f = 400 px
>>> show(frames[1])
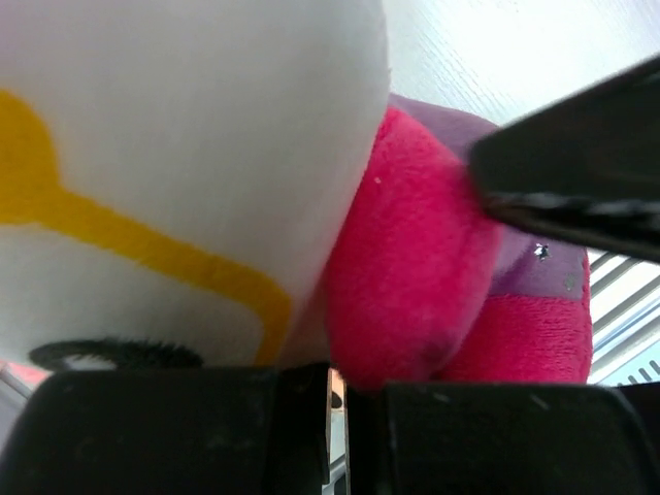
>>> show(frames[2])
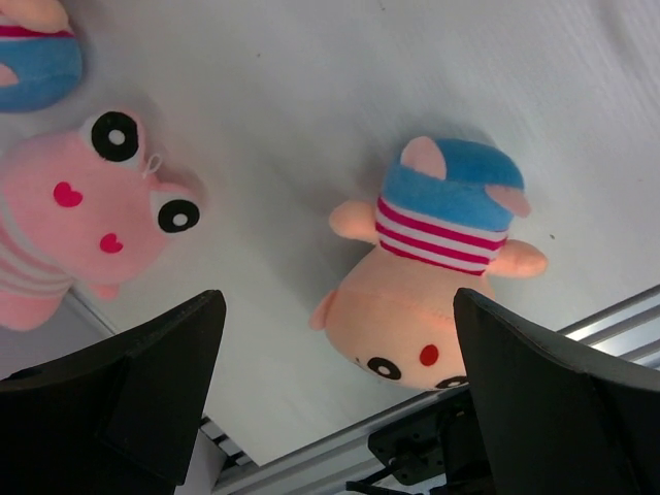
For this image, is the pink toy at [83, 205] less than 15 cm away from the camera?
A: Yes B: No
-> B
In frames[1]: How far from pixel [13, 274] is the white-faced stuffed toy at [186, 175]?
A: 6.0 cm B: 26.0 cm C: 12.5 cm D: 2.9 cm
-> D
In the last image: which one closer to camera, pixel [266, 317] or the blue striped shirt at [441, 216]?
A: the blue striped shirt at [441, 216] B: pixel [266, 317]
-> A
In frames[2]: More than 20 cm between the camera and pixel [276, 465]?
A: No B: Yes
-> B
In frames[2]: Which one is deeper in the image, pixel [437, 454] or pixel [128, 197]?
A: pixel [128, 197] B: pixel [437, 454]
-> B
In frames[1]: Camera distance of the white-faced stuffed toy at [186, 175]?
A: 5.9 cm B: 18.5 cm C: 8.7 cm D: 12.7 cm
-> A
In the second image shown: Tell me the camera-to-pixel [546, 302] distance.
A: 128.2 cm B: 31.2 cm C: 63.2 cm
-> B
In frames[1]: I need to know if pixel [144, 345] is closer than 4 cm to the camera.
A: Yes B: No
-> B
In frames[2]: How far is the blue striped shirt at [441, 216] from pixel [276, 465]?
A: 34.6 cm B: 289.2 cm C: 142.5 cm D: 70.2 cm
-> A
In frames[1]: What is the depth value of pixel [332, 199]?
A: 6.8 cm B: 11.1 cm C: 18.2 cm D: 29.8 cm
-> A
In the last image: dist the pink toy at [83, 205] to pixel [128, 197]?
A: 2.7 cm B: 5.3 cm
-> A
